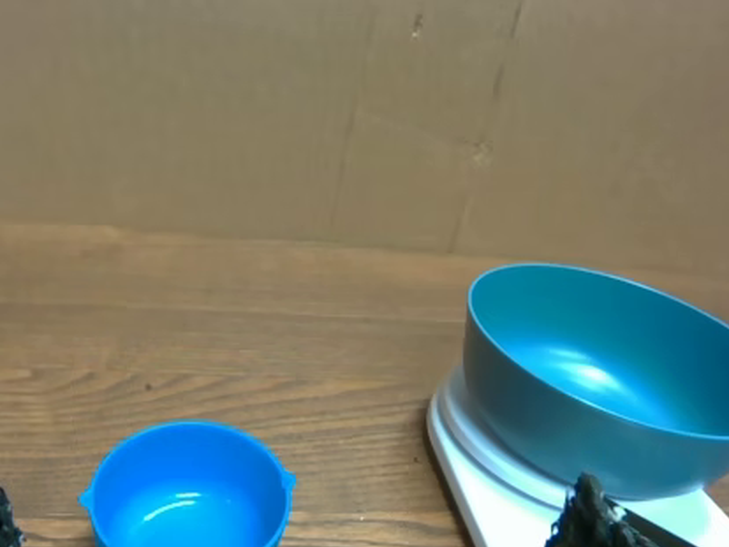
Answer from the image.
> Select false or true: in the wrist camera view, the gripper is to the right of the blue plastic handled scoop at x=187, y=495.
A) false
B) true
B) true
> Which way should the white scale at x=509, y=498 slide to reach the nearer side edge of the photo, left or right?
A) left
B) right
B) right
> Is the left half of the image free of the blue plastic handled scoop at x=187, y=495?
A) yes
B) no
B) no
